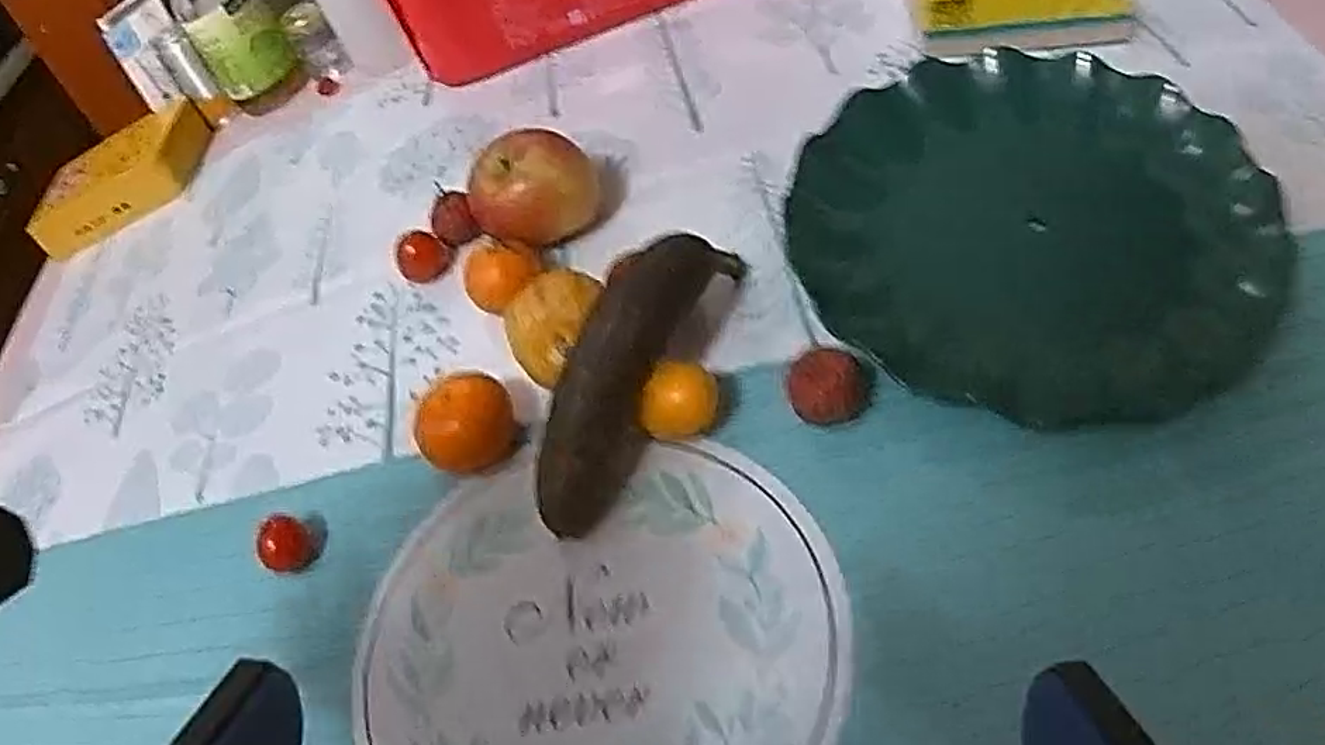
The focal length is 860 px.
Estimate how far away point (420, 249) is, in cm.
45.7
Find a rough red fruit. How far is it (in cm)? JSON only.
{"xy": [827, 383], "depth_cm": 33.3}
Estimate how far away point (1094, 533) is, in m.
0.290
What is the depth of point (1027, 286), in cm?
35.2
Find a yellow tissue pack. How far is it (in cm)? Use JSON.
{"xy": [147, 161], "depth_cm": 61.8}
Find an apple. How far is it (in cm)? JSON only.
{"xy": [537, 186], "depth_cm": 41.7}
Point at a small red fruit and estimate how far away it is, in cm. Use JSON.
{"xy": [420, 257], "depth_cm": 45.7}
